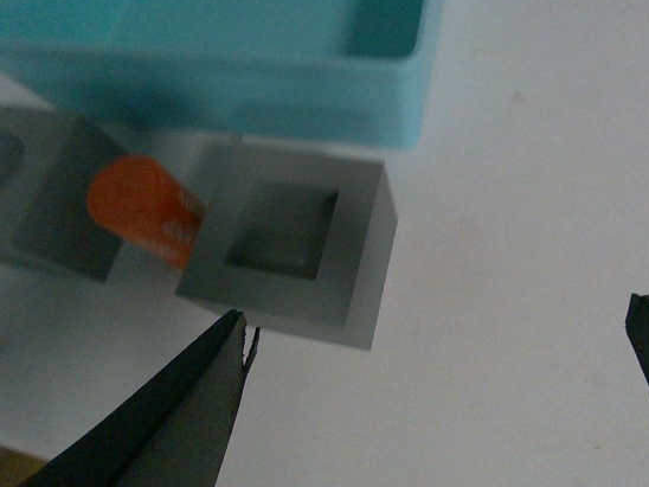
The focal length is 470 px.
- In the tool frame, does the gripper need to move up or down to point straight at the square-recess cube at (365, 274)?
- Down
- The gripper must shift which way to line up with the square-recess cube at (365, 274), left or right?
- Left
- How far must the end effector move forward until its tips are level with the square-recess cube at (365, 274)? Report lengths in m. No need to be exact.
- 0.12 m
